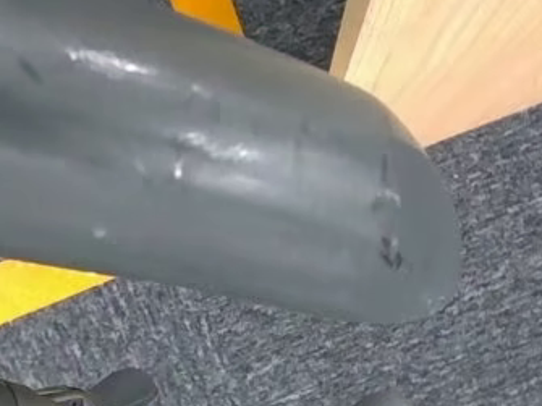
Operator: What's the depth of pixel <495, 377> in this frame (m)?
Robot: 0.721 meters
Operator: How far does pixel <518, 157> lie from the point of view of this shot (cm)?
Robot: 74.4 centimeters
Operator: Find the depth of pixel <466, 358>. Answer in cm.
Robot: 72.3 centimeters
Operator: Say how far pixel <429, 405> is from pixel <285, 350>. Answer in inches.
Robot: 6.2 inches
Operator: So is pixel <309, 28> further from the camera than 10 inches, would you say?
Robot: yes
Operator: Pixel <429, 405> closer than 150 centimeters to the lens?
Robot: yes
